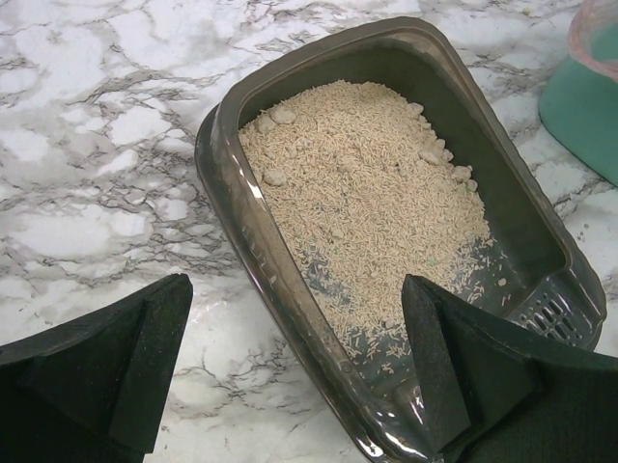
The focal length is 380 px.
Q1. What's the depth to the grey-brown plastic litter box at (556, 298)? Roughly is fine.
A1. The camera is 317 mm from the grey-brown plastic litter box.

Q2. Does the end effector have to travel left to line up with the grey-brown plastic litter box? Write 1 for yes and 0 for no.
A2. 0

